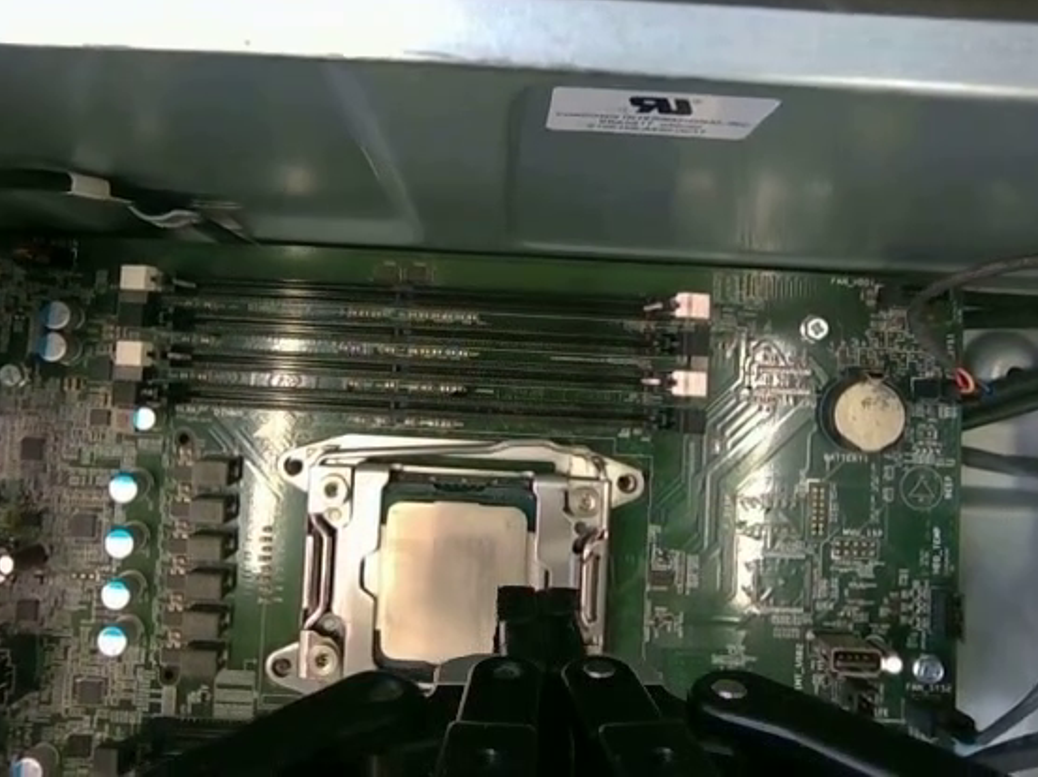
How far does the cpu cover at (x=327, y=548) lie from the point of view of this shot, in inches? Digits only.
8.0
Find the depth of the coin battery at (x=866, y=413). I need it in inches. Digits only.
8.1
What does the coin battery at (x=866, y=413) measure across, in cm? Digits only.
2.2
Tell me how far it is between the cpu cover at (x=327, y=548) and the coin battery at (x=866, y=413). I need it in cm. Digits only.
15.4
